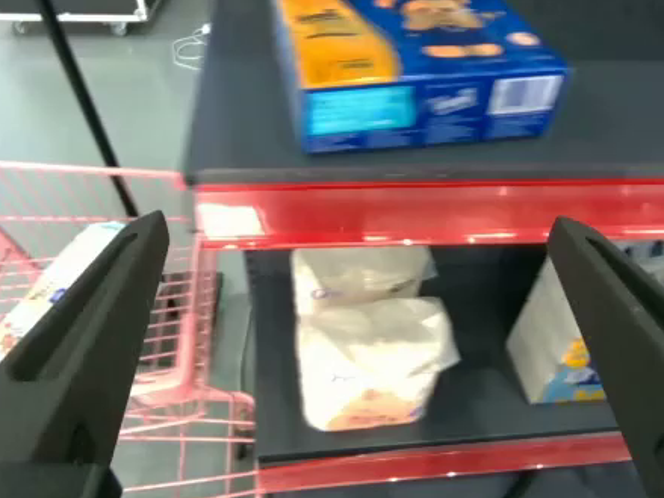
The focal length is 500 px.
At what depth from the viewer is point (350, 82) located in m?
0.270

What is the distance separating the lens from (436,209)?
29.3cm

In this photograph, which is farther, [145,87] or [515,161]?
[145,87]

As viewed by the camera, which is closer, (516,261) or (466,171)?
(466,171)

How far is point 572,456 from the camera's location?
2.053 ft

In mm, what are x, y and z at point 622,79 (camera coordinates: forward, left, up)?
(374, -217, 126)

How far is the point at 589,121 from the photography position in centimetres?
32.9

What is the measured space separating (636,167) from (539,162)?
0.059 m

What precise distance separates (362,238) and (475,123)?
98 mm

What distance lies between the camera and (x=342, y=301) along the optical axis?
0.576 metres

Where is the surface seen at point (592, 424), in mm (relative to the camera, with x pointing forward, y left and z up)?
(625, -326, -221)

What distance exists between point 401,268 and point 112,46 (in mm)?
2171

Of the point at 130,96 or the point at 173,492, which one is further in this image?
the point at 130,96

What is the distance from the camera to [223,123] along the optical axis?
311 millimetres

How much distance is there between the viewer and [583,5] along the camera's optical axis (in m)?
0.479

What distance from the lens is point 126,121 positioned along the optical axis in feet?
6.170

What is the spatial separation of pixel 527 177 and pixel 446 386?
1.379 ft

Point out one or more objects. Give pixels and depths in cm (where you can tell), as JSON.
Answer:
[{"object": "white pack", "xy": [46, 300]}, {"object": "blue box", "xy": [409, 64], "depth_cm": 28.3}, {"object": "white bag", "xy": [369, 350], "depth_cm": 51.0}]
